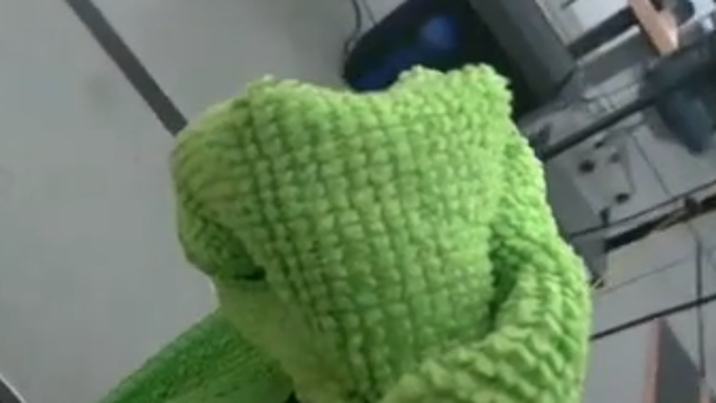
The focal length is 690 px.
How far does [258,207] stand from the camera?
7.3 cm

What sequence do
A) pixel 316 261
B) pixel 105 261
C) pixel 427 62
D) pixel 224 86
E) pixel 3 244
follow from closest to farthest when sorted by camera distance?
pixel 316 261 < pixel 3 244 < pixel 105 261 < pixel 224 86 < pixel 427 62

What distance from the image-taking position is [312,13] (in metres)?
2.32

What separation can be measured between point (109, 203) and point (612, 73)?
1.72 meters

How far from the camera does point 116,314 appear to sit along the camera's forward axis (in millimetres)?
1265

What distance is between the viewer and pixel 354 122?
0.07 meters

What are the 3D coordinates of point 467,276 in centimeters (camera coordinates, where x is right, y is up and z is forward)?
(1.2, -0.8, 7.4)

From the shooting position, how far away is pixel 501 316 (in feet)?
0.23

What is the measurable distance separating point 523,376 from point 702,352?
3.92m

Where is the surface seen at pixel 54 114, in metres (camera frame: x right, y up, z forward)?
(-0.612, 0.175, 1.365)

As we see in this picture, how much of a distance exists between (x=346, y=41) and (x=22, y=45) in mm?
1223

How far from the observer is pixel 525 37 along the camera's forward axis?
6.912 ft

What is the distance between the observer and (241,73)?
1.89 m

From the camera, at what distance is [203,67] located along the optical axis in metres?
1.78

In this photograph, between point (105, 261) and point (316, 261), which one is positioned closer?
point (316, 261)

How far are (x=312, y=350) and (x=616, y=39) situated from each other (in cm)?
246.9

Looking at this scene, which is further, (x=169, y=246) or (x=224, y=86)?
(x=224, y=86)

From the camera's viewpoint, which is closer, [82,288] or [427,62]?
[82,288]

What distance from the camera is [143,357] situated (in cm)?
126.7

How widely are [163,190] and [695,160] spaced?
2.56 m

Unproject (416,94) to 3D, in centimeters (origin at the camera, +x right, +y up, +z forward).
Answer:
(0.6, 1.2, 8.0)

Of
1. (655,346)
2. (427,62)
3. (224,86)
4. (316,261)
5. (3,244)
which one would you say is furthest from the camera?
(655,346)

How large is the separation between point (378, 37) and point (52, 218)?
1.34m
